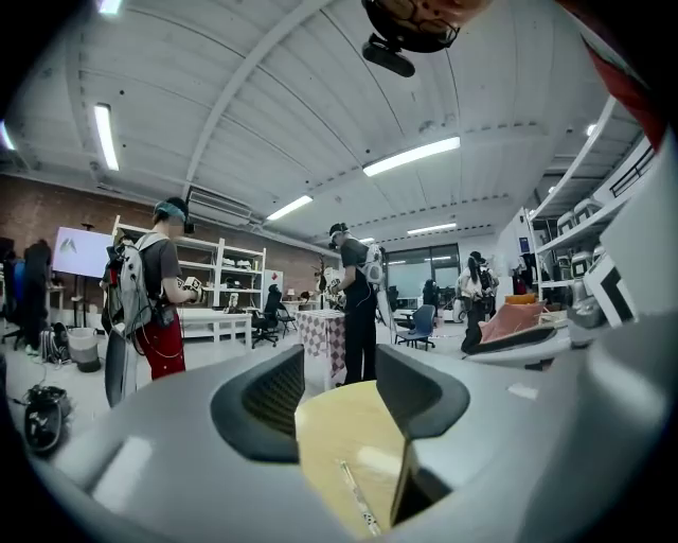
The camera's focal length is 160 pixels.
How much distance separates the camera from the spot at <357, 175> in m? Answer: 2.16
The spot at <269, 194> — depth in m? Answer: 2.49
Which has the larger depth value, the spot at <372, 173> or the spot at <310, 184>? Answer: spot at <310, 184>
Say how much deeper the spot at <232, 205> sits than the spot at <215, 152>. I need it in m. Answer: 1.09
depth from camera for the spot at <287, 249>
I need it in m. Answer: 4.46
